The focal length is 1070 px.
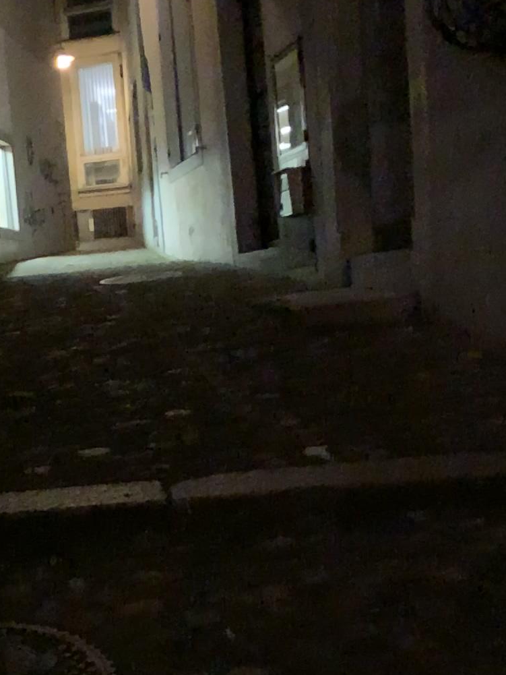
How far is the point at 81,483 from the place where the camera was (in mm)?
3349

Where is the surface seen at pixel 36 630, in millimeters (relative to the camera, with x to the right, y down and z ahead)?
(-521, 702, 2508)

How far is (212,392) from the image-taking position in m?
4.34

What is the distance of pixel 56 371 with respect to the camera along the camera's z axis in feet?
15.2

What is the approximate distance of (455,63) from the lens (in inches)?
191

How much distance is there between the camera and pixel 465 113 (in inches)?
190

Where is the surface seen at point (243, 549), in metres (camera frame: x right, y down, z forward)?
(-0.03, 0.58, 2.92)

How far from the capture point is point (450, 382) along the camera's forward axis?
14.2 feet

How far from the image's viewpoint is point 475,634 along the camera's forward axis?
8.14 ft

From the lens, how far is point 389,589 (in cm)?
269

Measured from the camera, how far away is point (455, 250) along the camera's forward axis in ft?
16.4
